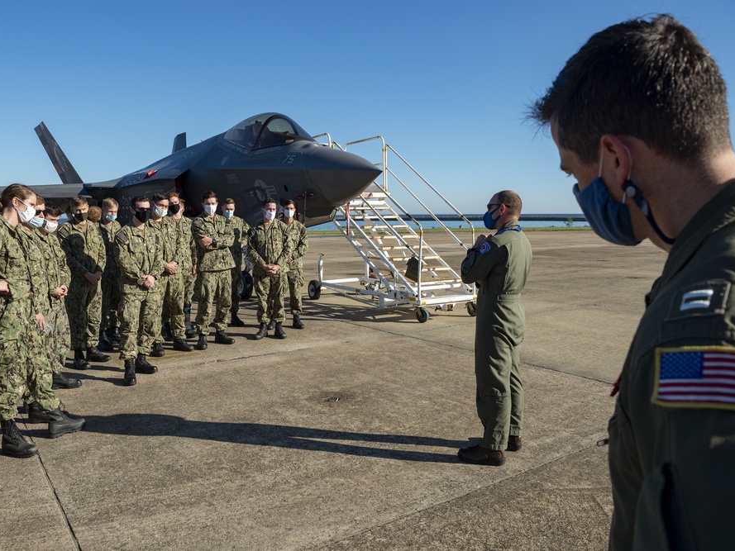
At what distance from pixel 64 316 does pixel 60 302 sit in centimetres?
29

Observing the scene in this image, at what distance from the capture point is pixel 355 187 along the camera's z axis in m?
8.63

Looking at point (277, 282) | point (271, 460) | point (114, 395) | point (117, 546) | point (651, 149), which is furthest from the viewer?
point (277, 282)

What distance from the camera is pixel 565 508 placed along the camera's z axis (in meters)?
3.10

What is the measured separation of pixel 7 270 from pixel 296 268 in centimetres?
440

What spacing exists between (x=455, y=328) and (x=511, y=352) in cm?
428

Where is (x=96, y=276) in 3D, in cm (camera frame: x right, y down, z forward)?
(-342, 1, 684)

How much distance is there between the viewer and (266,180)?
939 centimetres

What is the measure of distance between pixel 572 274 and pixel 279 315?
962cm

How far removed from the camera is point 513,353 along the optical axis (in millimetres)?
3883

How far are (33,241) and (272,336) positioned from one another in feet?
12.3

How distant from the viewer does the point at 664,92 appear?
1.04 metres

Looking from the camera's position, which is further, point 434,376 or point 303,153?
point 303,153

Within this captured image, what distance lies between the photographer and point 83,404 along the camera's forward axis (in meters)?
5.10

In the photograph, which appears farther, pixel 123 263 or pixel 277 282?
pixel 277 282

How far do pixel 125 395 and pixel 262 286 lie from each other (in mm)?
2814

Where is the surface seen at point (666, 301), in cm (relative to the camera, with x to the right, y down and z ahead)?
(48, 4, 88)

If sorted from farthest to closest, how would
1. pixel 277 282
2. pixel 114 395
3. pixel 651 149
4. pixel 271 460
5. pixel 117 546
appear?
pixel 277 282 > pixel 114 395 > pixel 271 460 > pixel 117 546 > pixel 651 149

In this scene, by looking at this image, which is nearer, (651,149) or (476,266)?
(651,149)

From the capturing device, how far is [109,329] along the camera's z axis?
795 cm

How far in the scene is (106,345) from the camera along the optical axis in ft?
24.4

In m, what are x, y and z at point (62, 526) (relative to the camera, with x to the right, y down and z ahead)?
(-1.67, 1.38, 2.98)

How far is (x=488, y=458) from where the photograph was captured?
3731 millimetres
